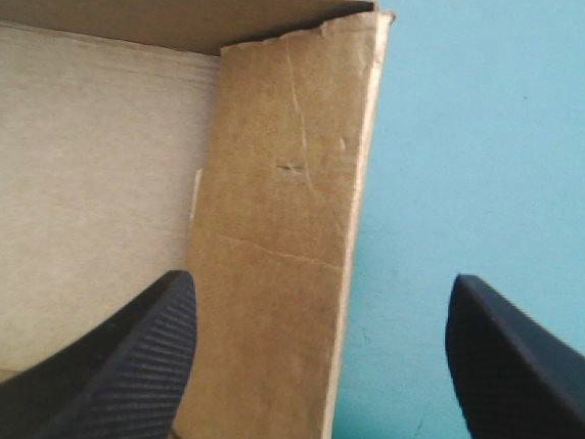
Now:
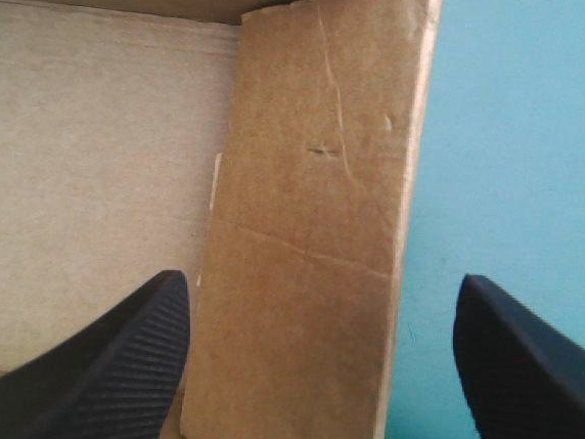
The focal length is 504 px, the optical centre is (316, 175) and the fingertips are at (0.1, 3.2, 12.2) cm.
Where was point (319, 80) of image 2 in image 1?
[287, 107]
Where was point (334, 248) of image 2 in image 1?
[297, 248]
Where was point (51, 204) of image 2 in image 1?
[36, 212]
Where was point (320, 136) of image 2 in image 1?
[287, 154]
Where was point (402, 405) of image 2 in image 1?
[355, 403]
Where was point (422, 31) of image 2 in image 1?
[370, 69]
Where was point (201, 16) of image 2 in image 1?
[180, 46]
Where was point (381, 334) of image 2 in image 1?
[334, 314]
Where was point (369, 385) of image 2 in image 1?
[324, 357]
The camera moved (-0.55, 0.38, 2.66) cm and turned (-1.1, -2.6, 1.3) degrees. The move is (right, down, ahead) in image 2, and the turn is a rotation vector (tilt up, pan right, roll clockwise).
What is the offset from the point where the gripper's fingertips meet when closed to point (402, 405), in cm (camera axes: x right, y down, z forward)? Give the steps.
Match in image 1: (355, 403)
Lens distortion: small
Without the rotation = (355, 403) rotated by (1.1, 2.6, -1.3) degrees = (383, 391)
Shift in x = 383 - 402 = -19 px
Pixels from centre = 383 - 316 = 67 px
Depth = (focal length * move right - pixels from centre * move ahead) / shift = (504 * (-0.55) - 67 * 2.66) / (-19) = (-277.2 - 178.22) / (-19) = -455.42 / (-19) = 24.0 cm
Right of the camera = (x - centre x) * depth / focal length = (402 - 316) * 24.0 / 504 = 4.1 cm
Down from the camera = (y - centre y) * depth / focal length = (405 - 175) * 24.0 / 504 = 11.0 cm
Offset = (right, down, depth) - fingertips = (4.1, 11.0, 24.0) - (0.1, 3.2, 12.2) = (4.0, 7.8, 11.8) cm
Between the fingers? no
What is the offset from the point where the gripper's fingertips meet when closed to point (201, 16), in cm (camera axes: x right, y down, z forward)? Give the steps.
Match in image 1: (180, 46)
Lens distortion: small
Without the rotation = (180, 46) rotated by (1.1, 2.6, -1.3) degrees = (201, 40)
Shift in y = 40 - 16 = 24 px
Pixels from centre = 40 - 175 = -135 px
Depth = (focal length * move down - pixels from centre * move ahead) / shift = (504 * 0.38 - (-135) * 2.66) / 24 = (191.52 - (-359.1)) / 24 = 550.62 / 24 = 22.9 cm
Right of the camera = (x - centre x) * depth / focal length = (201 - 316) * 22.9 / 504 = -5.2 cm
Down from the camera = (y - centre y) * depth / focal length = (16 - 175) * 22.9 / 504 = -7.2 cm
Offset = (right, down, depth) - fingertips = (-5.2, -7.2, 22.9) - (0.1, 3.2, 12.2) = (-5.3, -10.4, 10.7) cm
Between the fingers? no
